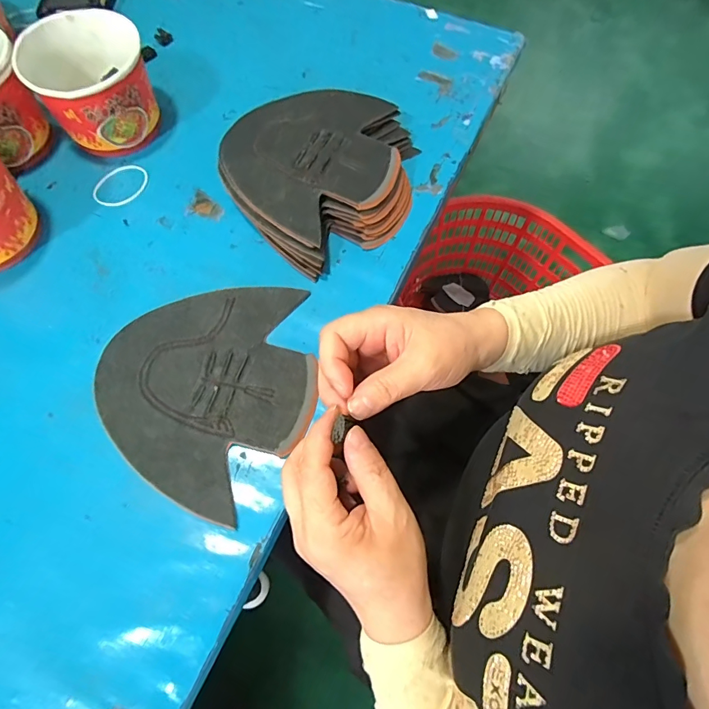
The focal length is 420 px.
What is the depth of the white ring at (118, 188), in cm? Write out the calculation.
Opposite edges: (94, 200), (148, 173)
Physical size ≈ 6.4 cm
Size in pixels = sqrt((148 - 94)^2 + (200 - 173)^2) = 60 px
Depth = focal length * physical size / size in pixels = 420 * 6.4 / 60 = 44.8 cm
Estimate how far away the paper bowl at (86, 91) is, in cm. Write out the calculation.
Opposite edges: (16, 74), (148, 75)
Physical size ≈ 13.8 cm
Size in pixels = sqrt((148 - 16)^2 + (75 - 74)^2) = 132 px
Depth = focal length * physical size / size in pixels = 420 * 13.8 / 132 = 43.9 cm
